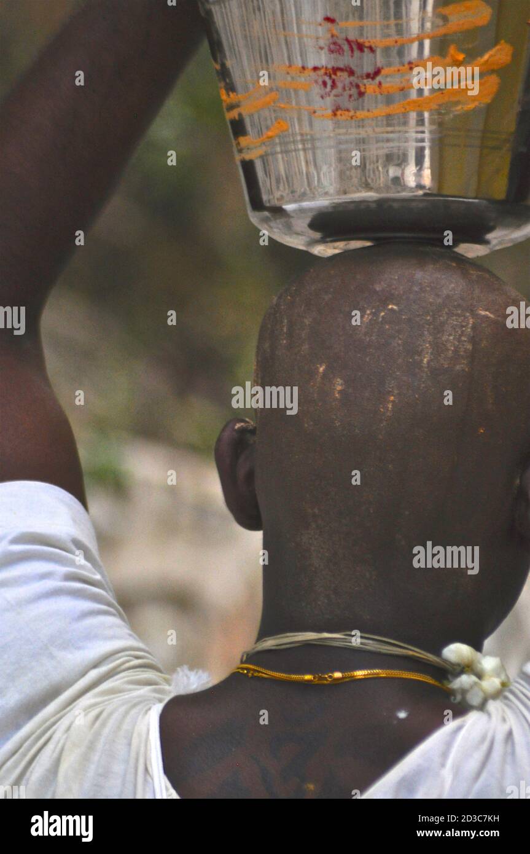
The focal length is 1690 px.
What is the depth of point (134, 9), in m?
1.05
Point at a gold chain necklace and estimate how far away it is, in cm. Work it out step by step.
Position in the image: (336, 676)
Edges: (232, 672), (451, 689)
Size in the image = √((451 − 232)² + (689 − 672)²) = 220 px
Actual size ≈ 12.5 cm
Depth = focal length × actual size / size in the image = 1690 × 12.5 / 220 = 96.0 cm
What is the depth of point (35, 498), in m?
1.04
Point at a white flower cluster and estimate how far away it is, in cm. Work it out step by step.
Position in the image: (475, 674)
Edges: (449, 646), (496, 698)
Size in the image = √((496 − 449)² + (698 − 646)²) = 70 px
Actual size ≈ 4.0 cm
Depth = focal length × actual size / size in the image = 1690 × 4.0 / 70 = 96.6 cm
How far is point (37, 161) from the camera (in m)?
1.07
